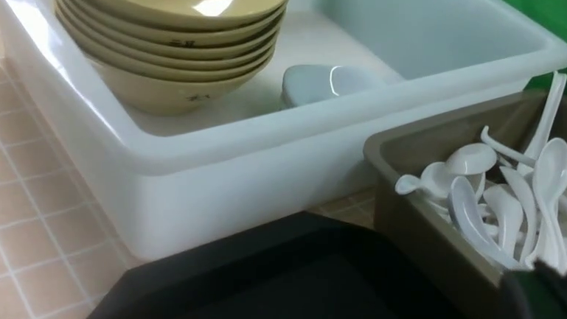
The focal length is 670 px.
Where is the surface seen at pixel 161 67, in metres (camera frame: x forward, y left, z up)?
(0.596, 0.108, 0.082)

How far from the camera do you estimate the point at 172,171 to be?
0.44m

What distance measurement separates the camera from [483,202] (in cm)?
63.0

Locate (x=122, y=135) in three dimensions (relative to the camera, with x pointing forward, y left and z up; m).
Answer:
(0.444, 0.106, 0.016)

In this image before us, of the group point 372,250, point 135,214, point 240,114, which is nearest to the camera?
point 135,214

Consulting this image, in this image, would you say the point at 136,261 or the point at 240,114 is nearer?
the point at 136,261

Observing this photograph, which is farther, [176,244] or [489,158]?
[489,158]

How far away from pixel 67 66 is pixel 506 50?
470mm

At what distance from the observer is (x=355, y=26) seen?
0.93 meters

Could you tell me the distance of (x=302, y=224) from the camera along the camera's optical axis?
1.905 feet

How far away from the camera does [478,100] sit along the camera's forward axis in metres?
0.65

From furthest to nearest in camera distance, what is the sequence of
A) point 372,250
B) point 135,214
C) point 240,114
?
point 240,114
point 372,250
point 135,214

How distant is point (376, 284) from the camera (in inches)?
22.80

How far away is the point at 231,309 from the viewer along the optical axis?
1.740 feet

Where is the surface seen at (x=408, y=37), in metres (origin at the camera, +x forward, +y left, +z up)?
(0.851, -0.161, 0.157)

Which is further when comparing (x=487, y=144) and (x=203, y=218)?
(x=487, y=144)

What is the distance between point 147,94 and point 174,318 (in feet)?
0.73

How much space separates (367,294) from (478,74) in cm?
23.0

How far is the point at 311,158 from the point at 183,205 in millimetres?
118

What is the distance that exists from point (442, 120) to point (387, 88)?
90 millimetres

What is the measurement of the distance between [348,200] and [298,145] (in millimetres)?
145

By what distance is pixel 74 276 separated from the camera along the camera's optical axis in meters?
0.53

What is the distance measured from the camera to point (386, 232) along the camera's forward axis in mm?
606
